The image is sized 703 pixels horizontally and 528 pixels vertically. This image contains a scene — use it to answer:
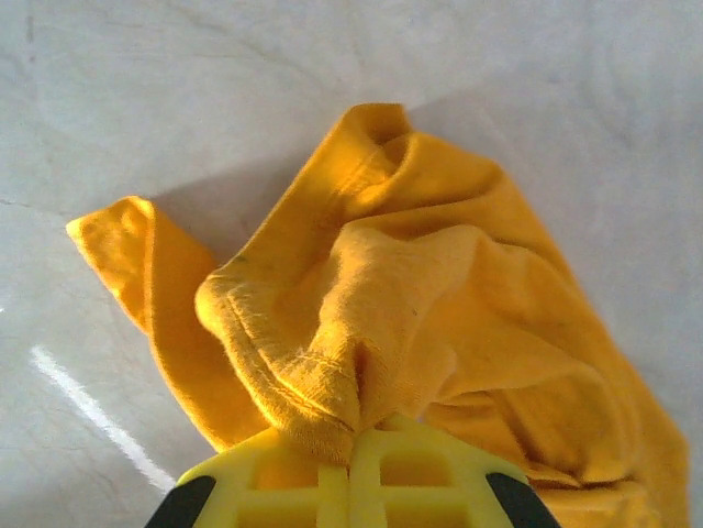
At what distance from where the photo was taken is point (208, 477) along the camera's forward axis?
63 millimetres

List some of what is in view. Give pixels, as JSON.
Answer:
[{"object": "orange-yellow t-shirt", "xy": [417, 319]}]

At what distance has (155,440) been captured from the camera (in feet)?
0.72

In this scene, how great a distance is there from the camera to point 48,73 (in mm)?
174

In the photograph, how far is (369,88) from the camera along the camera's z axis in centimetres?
22.2

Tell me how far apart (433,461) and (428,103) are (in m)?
0.21

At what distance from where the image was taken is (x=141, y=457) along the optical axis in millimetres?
219

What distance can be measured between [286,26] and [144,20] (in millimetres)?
62

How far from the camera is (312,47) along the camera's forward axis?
208mm

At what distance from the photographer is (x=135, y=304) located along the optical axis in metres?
0.19

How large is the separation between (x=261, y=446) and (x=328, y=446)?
0.037 ft

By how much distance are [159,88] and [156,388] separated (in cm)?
14.3

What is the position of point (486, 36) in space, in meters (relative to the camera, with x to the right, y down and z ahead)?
(0.079, -0.128, 0.240)

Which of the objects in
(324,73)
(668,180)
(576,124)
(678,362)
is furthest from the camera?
(678,362)

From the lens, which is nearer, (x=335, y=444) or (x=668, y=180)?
(x=335, y=444)

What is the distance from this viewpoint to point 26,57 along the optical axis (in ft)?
0.56

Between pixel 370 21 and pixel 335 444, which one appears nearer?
pixel 335 444

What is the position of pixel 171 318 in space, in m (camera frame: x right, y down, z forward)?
(-0.074, 0.022, 0.182)
